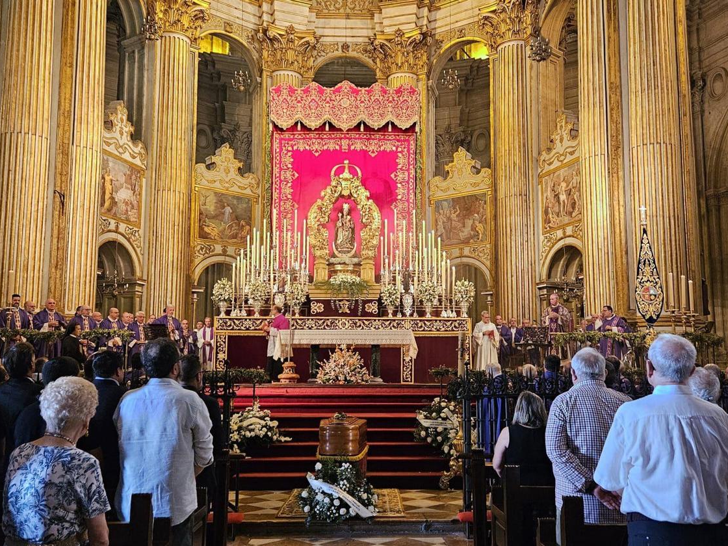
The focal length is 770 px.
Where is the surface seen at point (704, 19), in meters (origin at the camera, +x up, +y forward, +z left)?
(6.81, 20.63, -9.13)

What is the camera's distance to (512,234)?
21030 mm

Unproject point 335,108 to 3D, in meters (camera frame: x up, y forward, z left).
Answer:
(4.53, 21.21, 0.80)

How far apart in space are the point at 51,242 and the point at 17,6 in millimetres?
4595

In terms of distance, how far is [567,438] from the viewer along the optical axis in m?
4.13

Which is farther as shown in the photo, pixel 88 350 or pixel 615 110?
pixel 615 110

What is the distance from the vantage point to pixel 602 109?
51.7 feet

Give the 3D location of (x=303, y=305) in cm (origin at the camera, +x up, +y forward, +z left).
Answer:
(-75, 1769, 138)

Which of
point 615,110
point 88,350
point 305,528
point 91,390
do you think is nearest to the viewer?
point 91,390

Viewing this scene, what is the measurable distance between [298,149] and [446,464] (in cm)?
1339

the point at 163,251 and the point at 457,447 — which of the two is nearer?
the point at 457,447

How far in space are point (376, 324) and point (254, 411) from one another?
5781mm

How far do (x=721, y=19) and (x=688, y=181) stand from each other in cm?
814

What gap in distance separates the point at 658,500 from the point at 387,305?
13.3 m

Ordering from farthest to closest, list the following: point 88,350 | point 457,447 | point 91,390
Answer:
point 88,350
point 457,447
point 91,390

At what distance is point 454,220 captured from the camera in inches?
916

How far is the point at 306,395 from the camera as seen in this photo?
12363mm

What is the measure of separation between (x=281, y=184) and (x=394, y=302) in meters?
6.81

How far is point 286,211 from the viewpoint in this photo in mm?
21572

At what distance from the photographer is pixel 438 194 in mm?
23662

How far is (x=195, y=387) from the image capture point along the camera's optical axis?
200 inches

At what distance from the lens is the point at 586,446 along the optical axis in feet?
13.4

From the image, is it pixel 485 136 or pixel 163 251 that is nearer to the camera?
pixel 163 251
